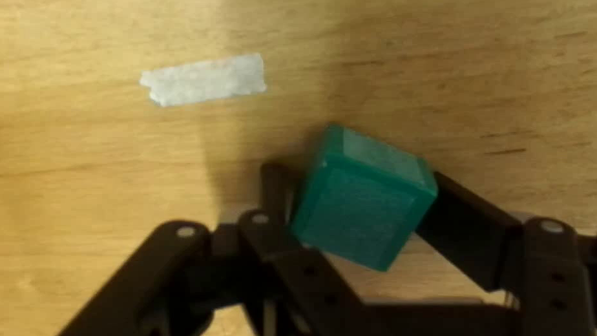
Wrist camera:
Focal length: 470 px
Any idea how wide the green block is?
about 3.4 centimeters
Measure the white tape strip for me, longest side.
about 4.0 centimeters
Let's figure out how wide the white tape strip is.
about 1.3 centimeters
depth of the green block
about 13.4 centimeters
Find the distance between the white tape strip and the camera.
about 15.3 centimeters
